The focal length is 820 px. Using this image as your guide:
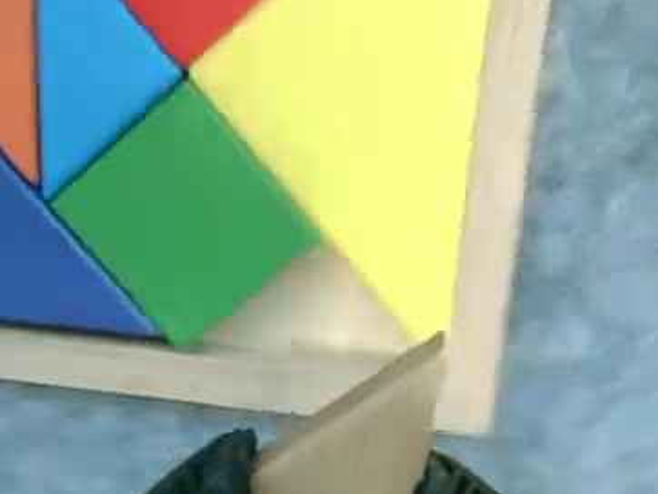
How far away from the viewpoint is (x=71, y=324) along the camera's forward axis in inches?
6.17

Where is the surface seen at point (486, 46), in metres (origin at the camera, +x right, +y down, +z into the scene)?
(0.026, -0.033, 0.139)

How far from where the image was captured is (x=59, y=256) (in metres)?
0.15

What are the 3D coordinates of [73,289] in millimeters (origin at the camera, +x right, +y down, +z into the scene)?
(-47, 8, 155)

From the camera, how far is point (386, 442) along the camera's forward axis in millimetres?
110

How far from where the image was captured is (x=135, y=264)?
15.2 centimetres

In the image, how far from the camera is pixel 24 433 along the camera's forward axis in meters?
0.17

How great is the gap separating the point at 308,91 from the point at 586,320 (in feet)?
0.22

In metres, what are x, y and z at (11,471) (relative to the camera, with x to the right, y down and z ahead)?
(-0.067, 0.048, 0.174)

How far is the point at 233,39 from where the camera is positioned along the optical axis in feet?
0.47

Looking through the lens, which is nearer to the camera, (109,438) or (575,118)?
(575,118)

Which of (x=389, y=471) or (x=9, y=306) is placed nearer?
(x=389, y=471)

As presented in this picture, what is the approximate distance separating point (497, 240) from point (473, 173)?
0.01m

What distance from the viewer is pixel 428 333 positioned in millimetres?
149

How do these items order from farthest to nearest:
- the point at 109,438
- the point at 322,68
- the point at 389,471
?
the point at 109,438 > the point at 322,68 > the point at 389,471

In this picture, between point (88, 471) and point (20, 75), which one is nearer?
point (20, 75)

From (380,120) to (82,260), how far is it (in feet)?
0.20

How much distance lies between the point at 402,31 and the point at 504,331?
0.06m

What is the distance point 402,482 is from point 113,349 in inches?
2.78

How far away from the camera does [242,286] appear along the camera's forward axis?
150 mm

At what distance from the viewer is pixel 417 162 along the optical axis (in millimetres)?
143

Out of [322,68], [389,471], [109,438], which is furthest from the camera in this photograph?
[109,438]

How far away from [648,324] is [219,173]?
84mm
